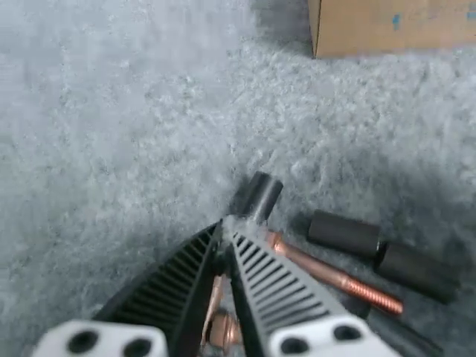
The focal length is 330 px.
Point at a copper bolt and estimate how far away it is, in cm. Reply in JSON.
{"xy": [225, 331], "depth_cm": 15.9}
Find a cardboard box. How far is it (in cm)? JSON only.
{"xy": [346, 26], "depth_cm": 20.4}
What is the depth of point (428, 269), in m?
0.15
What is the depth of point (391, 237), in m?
0.17
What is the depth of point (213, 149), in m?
0.21
